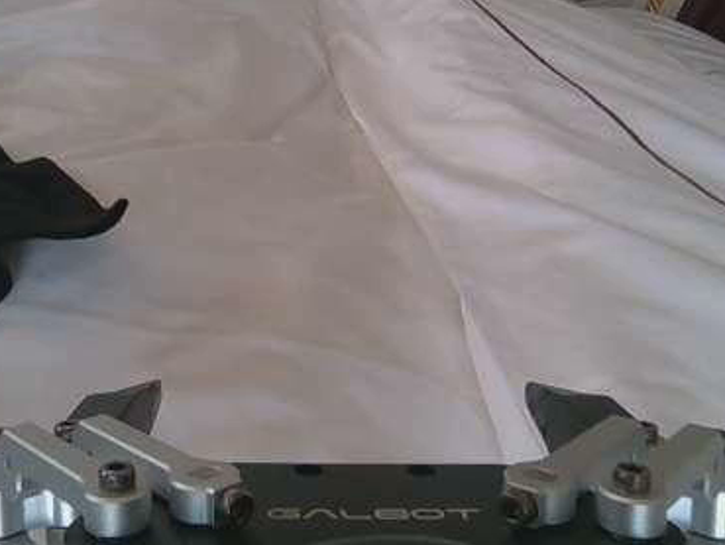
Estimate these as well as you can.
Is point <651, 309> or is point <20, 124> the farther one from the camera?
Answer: point <20, 124>
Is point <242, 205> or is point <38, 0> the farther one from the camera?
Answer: point <38, 0>
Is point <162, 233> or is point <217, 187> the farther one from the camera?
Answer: point <217, 187>
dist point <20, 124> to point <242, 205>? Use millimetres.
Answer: 131 millimeters
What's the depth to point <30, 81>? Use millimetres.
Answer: 464 millimeters
